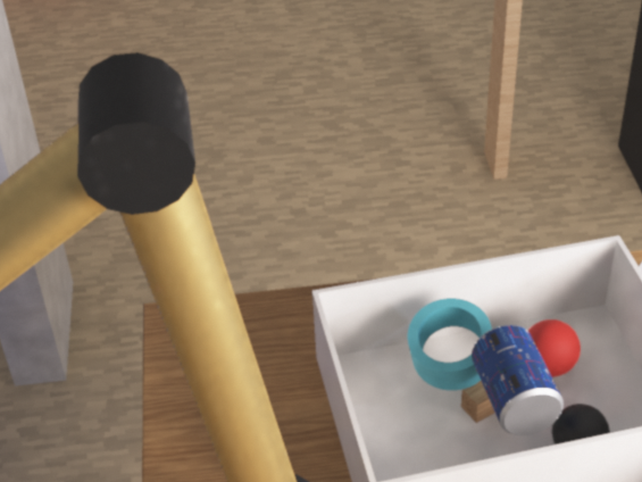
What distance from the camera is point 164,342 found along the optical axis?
1517 millimetres

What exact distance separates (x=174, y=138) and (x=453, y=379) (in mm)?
676

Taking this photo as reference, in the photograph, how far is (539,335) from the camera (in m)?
1.403

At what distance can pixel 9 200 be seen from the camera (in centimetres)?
83.0

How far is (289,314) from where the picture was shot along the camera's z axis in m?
1.547

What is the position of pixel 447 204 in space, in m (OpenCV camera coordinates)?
(0.326, -0.095, 2.969)

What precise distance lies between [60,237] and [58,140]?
7.0cm

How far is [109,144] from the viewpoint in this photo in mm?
781

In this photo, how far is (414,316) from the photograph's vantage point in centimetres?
140.3

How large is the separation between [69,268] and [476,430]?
5.479 ft

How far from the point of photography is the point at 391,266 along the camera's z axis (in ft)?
9.194

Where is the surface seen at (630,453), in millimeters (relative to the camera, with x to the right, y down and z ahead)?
(337, 231, 1247)

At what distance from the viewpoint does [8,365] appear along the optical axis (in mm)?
2516

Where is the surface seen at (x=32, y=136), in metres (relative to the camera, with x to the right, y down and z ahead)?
(-0.608, -0.220, 2.461)

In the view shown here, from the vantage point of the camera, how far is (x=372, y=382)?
1447 millimetres

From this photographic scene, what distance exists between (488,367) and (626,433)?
0.167 m
